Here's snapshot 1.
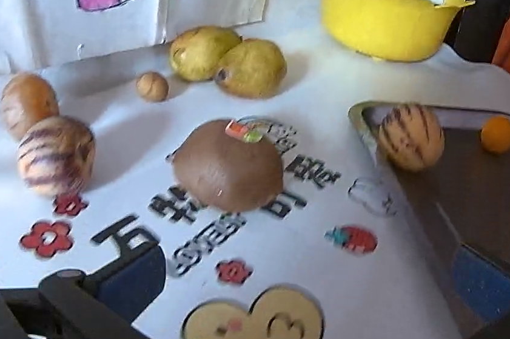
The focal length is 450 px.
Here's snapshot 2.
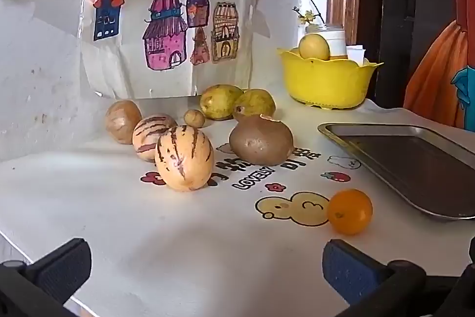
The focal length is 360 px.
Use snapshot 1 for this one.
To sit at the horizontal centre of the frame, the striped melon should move left.
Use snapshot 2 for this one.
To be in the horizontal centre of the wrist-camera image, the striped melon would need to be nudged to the right.
